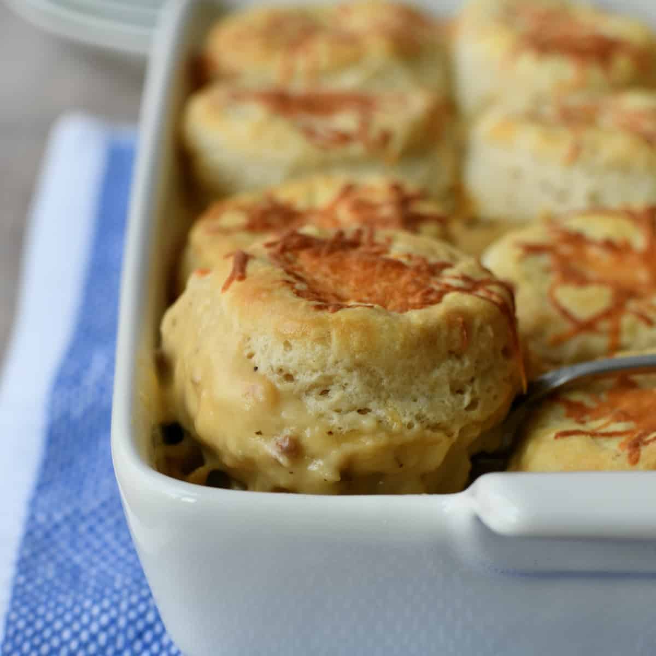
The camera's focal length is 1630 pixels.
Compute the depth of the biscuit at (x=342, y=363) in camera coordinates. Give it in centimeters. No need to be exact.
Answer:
32 centimeters
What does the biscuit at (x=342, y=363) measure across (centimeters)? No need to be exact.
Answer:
7 centimeters
